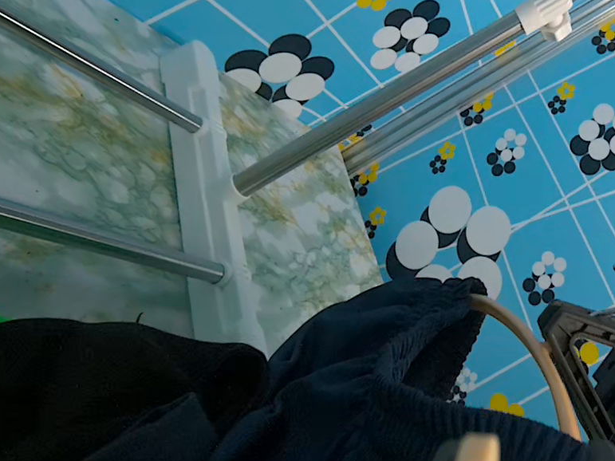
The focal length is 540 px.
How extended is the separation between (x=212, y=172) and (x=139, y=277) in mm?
119

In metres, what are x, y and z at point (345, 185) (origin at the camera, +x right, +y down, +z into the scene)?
(0.069, -0.074, 0.953)

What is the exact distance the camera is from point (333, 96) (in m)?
0.88

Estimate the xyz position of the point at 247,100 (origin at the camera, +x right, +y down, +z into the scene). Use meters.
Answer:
(-0.073, -0.171, 0.812)

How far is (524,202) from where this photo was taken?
32.77 inches

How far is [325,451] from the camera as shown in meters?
0.26

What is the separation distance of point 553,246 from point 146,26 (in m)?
0.61

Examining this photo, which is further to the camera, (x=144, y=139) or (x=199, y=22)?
(x=199, y=22)

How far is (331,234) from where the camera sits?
0.83m

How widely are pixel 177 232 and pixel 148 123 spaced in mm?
116

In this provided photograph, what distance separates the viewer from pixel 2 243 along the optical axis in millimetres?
454

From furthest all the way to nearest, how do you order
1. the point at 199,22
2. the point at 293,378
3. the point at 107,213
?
the point at 199,22 → the point at 107,213 → the point at 293,378

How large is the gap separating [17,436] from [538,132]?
0.78 metres

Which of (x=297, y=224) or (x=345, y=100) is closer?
(x=297, y=224)

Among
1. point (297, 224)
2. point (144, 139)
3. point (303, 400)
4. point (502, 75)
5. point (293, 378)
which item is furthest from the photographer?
point (502, 75)

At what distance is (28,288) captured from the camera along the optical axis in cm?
45.2

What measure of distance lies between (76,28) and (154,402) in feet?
1.39

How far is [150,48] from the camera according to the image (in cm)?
68.4

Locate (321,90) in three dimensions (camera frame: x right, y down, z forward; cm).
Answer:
(2.4, -20.3, 86.0)

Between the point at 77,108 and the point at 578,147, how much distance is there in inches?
25.90

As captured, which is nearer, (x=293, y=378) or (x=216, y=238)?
(x=293, y=378)

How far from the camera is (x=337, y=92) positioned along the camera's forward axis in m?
0.88

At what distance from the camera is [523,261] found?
81.7cm
